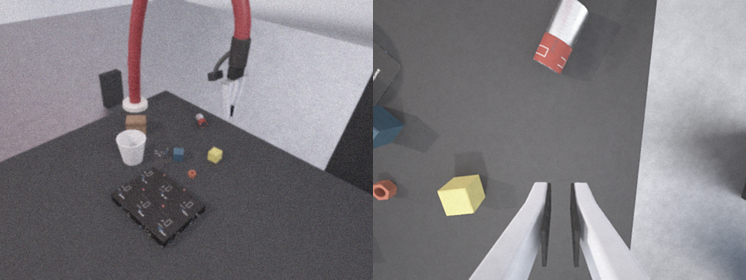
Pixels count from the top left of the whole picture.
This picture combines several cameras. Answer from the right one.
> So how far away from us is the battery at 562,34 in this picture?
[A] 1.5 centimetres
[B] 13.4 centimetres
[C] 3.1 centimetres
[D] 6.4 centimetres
B
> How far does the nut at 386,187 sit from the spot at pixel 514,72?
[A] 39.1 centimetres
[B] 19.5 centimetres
B
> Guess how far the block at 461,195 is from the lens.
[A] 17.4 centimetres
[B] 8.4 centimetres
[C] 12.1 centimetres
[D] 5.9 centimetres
A
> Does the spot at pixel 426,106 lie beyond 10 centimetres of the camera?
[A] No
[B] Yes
B
